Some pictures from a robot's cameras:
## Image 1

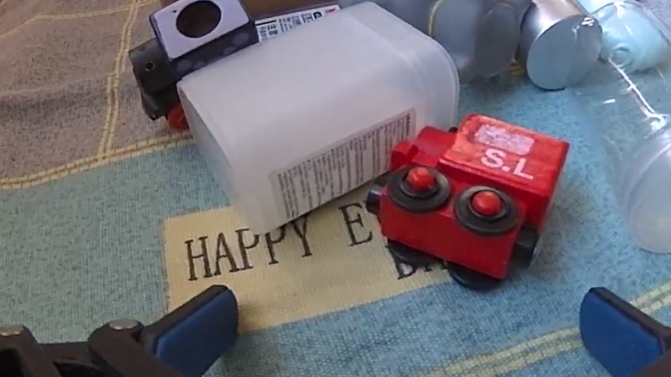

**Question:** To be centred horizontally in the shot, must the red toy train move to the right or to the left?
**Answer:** left

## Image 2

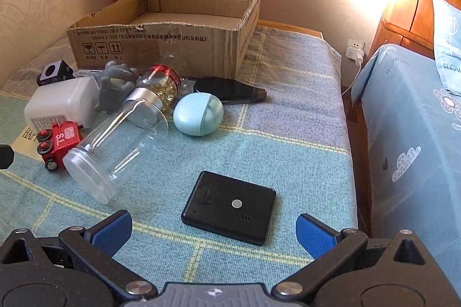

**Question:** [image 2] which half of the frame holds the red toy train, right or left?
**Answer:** left

